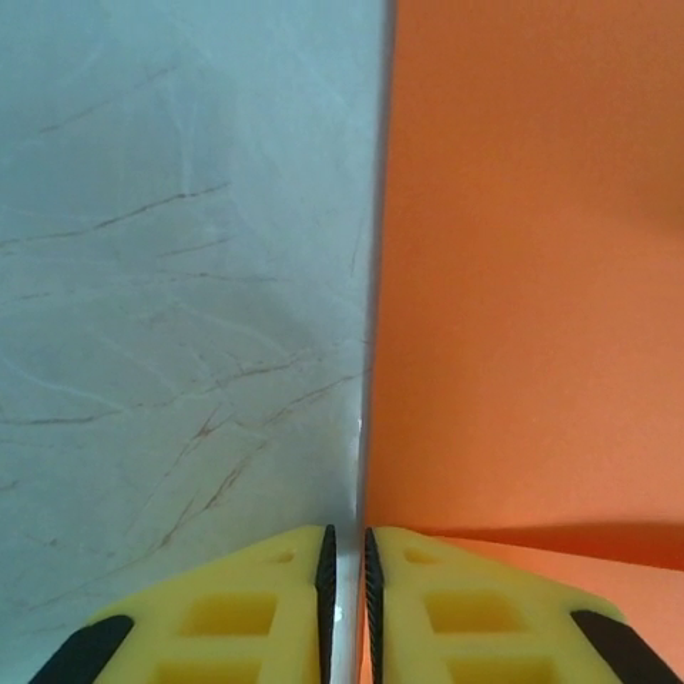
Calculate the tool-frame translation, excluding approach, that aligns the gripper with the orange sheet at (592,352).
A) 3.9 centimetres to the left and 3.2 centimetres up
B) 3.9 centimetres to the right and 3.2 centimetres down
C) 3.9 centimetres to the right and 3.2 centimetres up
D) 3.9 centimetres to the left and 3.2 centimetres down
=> C) 3.9 centimetres to the right and 3.2 centimetres up
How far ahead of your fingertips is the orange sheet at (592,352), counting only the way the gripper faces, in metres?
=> 0.012 metres
